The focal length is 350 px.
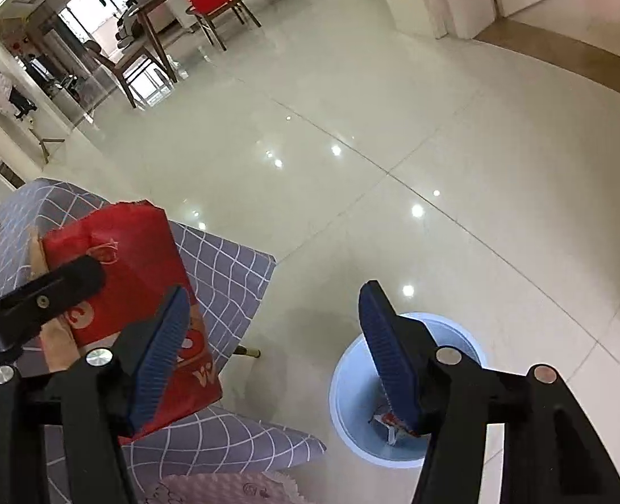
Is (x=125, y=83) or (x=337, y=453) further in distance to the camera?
(x=125, y=83)

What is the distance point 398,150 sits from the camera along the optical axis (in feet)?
3.540

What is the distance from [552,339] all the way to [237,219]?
3.449 ft

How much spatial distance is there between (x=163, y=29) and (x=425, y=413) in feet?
16.011

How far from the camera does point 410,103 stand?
46.15 inches

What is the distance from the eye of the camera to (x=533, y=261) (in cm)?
71.7

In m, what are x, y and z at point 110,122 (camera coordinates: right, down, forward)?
(-1.894, -1.189, 2.771)

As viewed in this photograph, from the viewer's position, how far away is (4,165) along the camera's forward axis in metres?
2.823

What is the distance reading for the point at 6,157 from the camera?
275.4 cm

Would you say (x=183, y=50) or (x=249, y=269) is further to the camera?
(x=183, y=50)

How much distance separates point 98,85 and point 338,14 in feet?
11.654

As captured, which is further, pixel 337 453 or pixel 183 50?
pixel 183 50

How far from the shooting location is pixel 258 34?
2305 mm

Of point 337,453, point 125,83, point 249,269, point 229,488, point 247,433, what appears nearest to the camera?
point 247,433

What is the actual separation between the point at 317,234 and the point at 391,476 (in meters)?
0.700

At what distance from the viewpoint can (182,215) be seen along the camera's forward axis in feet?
4.558

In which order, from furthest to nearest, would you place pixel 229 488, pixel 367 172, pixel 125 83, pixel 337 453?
pixel 125 83 → pixel 367 172 → pixel 337 453 → pixel 229 488

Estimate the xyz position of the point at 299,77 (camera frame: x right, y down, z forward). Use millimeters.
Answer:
(-39, -874, 1613)

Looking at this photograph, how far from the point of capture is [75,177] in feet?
7.846

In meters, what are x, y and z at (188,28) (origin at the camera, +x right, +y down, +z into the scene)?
(-1.407, -2.625, 3.356)

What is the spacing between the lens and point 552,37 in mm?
1010

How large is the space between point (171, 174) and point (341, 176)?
0.946m

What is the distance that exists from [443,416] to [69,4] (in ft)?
18.222
